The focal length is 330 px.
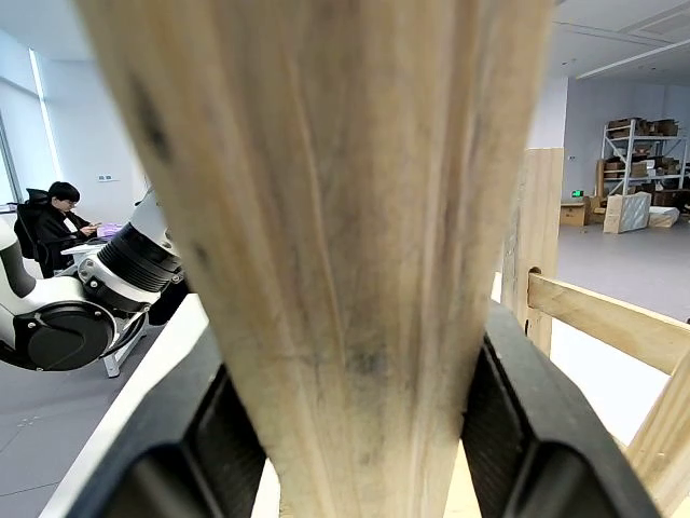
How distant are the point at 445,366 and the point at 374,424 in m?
0.019

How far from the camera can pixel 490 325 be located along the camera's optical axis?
0.068 metres

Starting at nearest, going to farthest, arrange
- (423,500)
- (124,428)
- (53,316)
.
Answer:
1. (124,428)
2. (423,500)
3. (53,316)

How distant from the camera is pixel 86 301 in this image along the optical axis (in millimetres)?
303

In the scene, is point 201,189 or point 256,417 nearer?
point 201,189

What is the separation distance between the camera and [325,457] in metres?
0.069

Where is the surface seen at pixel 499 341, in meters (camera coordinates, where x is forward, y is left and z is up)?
(0.064, -0.028, -0.013)

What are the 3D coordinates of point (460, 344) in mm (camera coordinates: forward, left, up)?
(60, -19, -13)

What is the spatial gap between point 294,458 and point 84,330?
1.104 ft

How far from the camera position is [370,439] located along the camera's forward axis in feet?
0.220

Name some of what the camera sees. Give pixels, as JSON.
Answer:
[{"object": "leg", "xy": [333, 217]}]

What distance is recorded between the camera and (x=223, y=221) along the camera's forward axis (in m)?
0.046

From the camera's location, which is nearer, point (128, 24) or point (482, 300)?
point (128, 24)

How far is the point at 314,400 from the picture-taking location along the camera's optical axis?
62 mm

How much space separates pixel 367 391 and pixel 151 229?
299 millimetres

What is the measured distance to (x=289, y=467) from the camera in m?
0.071

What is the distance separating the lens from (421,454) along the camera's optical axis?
7.1cm

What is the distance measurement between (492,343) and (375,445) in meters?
0.031
